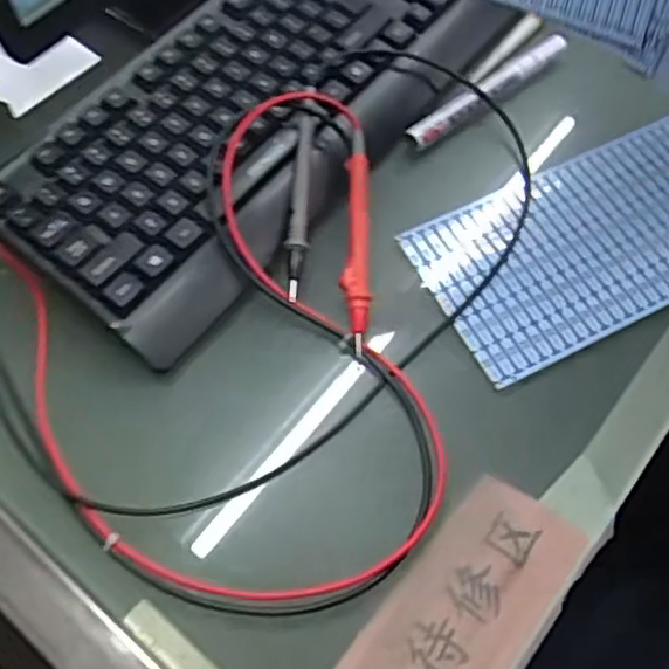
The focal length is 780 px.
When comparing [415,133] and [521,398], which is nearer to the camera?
[521,398]

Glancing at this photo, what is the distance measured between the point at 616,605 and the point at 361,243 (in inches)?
13.07

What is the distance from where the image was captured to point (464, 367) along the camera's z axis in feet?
1.438

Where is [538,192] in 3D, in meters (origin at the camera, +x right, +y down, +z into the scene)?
(0.130, -0.091, 0.494)

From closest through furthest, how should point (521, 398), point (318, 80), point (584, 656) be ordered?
point (521, 398) < point (318, 80) < point (584, 656)

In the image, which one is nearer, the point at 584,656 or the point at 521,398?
the point at 521,398

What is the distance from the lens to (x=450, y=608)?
388mm

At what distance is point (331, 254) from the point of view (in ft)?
1.596

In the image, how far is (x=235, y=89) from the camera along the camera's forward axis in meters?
0.490

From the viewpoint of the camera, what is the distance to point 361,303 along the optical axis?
440mm

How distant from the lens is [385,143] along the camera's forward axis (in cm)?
53.4

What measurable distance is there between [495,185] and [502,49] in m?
0.103

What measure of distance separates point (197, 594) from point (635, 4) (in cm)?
36.3

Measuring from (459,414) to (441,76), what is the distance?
0.242 meters

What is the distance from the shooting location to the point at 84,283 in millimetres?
433

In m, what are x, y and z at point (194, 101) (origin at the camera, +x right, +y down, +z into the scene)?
(-0.088, -0.147, 0.485)

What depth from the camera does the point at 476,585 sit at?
0.392 metres

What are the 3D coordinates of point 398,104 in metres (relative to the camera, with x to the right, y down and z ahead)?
(0.044, -0.159, 0.530)

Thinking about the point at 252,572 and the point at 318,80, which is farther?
the point at 318,80

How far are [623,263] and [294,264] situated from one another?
0.653ft

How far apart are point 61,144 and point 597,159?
0.339 meters

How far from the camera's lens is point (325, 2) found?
20.54 inches

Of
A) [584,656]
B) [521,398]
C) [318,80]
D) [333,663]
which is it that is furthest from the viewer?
[584,656]
